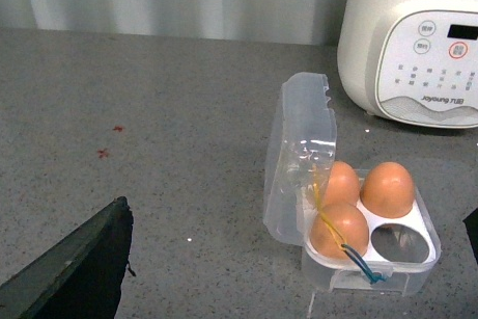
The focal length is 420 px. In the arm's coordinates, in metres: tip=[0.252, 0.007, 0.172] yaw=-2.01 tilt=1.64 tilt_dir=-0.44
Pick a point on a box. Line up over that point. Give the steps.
Box: pixel (402, 255)
Going straight down, the gripper lands: below the image
Error right in the image: about 0.098 m
Error up in the image: about 0.146 m
Image right, in the arm's axes = (cos(yaw), sin(yaw)) = (cos(-2.01), sin(-2.01)) = (-0.425, -0.905)
Image up, in the arm's axes = (-sin(yaw), cos(yaw)) = (0.905, -0.425)
Move = error right * image right + error up * image up = 0.098 * (-0.425, -0.905) + 0.146 * (0.905, -0.425) = (0.090, -0.151) m
New position = tip + move = (0.252, 0.007) + (0.090, -0.151) = (0.342, -0.144) m
Length of the move = sqrt(0.090^2 + (-0.151)^2) = 0.176 m
Lined up before moving (within 0.02 m)? 0.176 >= 0.02, so no
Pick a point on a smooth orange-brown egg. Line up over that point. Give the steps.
Smooth orange-brown egg: pixel (342, 189)
Going straight down, the gripper lands: below the image
Error right in the image: about 0.056 m
Error up in the image: about 0.183 m
Image right, in the arm's axes = (cos(yaw), sin(yaw)) = (cos(-2.01), sin(-2.01)) = (-0.425, -0.905)
Image up, in the arm's axes = (-sin(yaw), cos(yaw)) = (0.905, -0.425)
Move = error right * image right + error up * image up = 0.056 * (-0.425, -0.905) + 0.183 * (0.905, -0.425) = (0.142, -0.128) m
New position = tip + move = (0.252, 0.007) + (0.142, -0.128) = (0.394, -0.121) m
Length of the move = sqrt(0.142^2 + (-0.128)^2) = 0.191 m
Lined up before moving (within 0.02 m)? 0.191 >= 0.02, so no
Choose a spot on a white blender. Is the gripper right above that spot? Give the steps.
White blender: pixel (442, 16)
Going straight down, the gripper lands: below the image
Error right in the image: about 0.171 m
Error up in the image: about 0.330 m
Image right, in the arm's axes = (cos(yaw), sin(yaw)) = (cos(-2.01), sin(-2.01)) = (-0.425, -0.905)
Image up, in the arm's axes = (-sin(yaw), cos(yaw)) = (0.905, -0.425)
Move = error right * image right + error up * image up = 0.171 * (-0.425, -0.905) + 0.330 * (0.905, -0.425) = (0.226, -0.295) m
New position = tip + move = (0.252, 0.007) + (0.226, -0.295) = (0.478, -0.288) m
Length of the move = sqrt(0.226^2 + (-0.295)^2) = 0.372 m
Lined up (within 0.02 m)? 0.372 >= 0.02, so no
